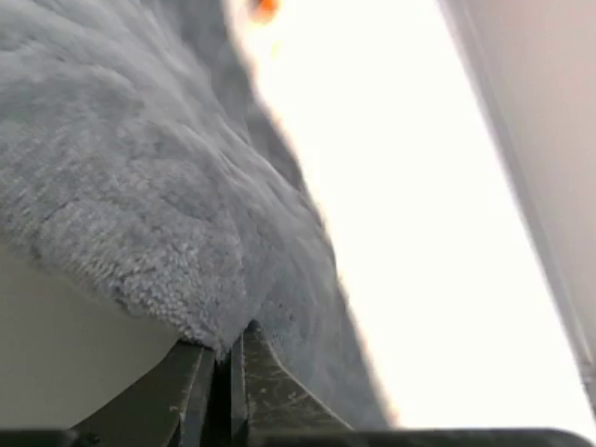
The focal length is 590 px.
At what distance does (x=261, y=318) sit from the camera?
0.530 feet

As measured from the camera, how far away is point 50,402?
10.70 inches

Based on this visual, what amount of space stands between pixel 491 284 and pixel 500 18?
0.271 metres

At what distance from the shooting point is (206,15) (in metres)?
0.246

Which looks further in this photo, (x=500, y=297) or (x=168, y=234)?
(x=500, y=297)

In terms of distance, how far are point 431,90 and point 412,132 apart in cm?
5.5

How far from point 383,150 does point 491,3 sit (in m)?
0.248

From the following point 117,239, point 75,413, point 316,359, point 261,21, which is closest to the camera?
point 117,239

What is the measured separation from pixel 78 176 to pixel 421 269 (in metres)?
0.362

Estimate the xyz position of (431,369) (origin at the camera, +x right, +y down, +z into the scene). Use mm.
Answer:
(100, 111, 445)

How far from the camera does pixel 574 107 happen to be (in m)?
0.590

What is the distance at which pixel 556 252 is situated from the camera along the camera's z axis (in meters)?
0.637

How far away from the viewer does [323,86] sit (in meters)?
0.438

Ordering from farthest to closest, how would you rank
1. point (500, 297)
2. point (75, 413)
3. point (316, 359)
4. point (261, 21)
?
point (500, 297) → point (261, 21) → point (75, 413) → point (316, 359)

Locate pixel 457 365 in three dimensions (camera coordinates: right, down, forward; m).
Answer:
(0.125, 0.112, 0.465)

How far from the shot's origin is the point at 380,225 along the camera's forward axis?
0.445 meters

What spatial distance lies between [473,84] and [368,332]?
0.293 m

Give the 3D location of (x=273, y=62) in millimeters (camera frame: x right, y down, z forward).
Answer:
(-17, -111, 413)

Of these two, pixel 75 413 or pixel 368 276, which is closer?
pixel 75 413

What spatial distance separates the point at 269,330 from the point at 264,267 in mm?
18

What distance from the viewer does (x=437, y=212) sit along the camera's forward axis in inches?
19.34

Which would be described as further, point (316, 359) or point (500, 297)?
point (500, 297)

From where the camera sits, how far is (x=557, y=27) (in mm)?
582
